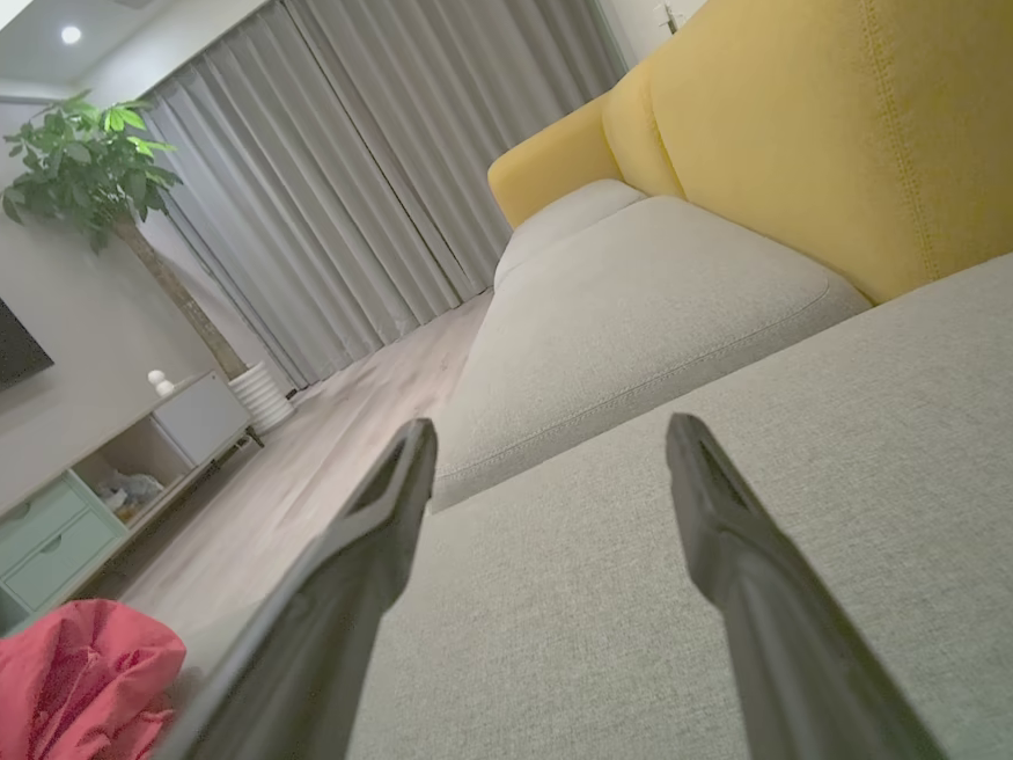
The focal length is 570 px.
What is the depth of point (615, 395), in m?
0.634
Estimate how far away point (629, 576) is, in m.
0.302
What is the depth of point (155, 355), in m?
3.058
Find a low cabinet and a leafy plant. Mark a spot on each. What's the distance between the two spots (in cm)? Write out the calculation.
Low cabinet: pixel (92, 495), depth: about 209.0 cm
Leafy plant: pixel (92, 156), depth: about 272.4 cm
Gap across the image: about 162.2 cm
Depth gap = 272.4 - 209.0 = 63.4 cm
Straight-line distance = sqrt(gap across the image^2 + depth gap^2) = sqrt(162.2^2 + 63.4^2) = 174.2 cm
